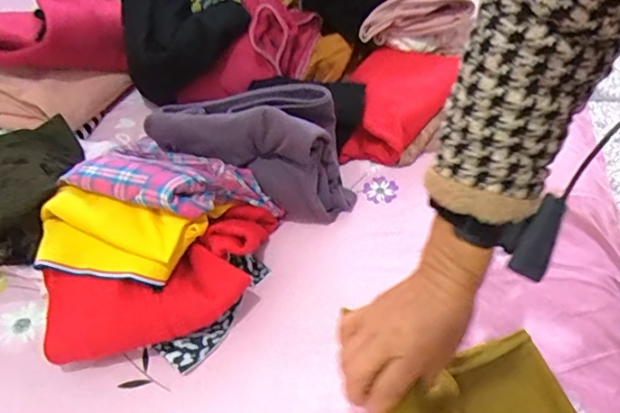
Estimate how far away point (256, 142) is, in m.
0.603
